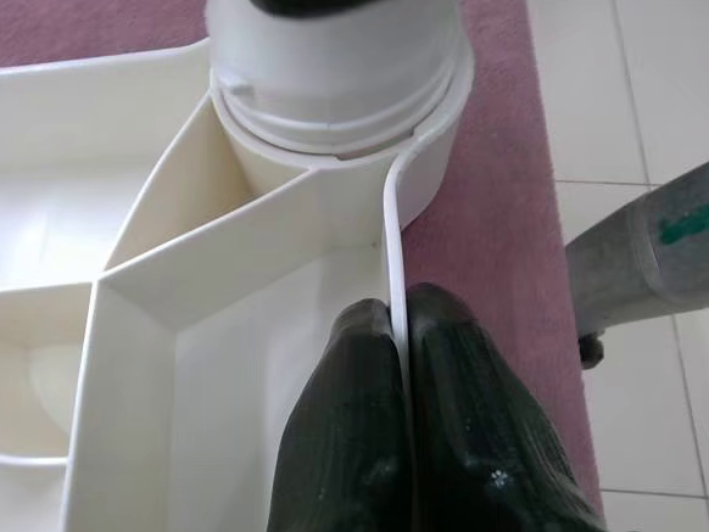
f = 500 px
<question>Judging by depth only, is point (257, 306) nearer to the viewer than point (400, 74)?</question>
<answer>No</answer>
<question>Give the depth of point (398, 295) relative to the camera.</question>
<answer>8.7 centimeters</answer>
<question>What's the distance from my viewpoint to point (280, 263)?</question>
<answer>15.5 centimeters</answer>
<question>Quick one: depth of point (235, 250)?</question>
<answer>14.0 centimeters</answer>
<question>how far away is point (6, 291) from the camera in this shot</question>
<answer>14.7 centimeters</answer>
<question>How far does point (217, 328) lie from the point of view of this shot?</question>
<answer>15.9 centimeters</answer>
